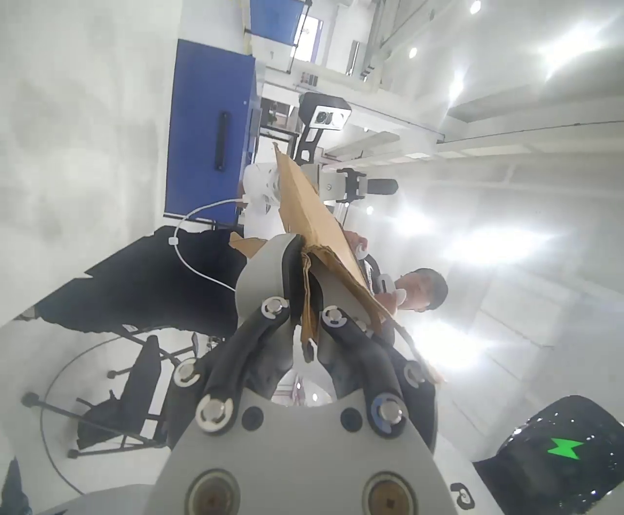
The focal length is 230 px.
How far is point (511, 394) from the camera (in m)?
3.91
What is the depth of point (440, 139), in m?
5.62
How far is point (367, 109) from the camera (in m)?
5.47
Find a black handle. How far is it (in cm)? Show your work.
Location: (224, 117)
Edge pixels: (218, 170), (225, 111)
Span in the image = √((225 - 218)² + (170 - 111)²) = 59 px
Actual span ≈ 13.5 cm
Depth = focal length · actual span / span in the image = 230 · 13.5 / 59 = 52.6 cm
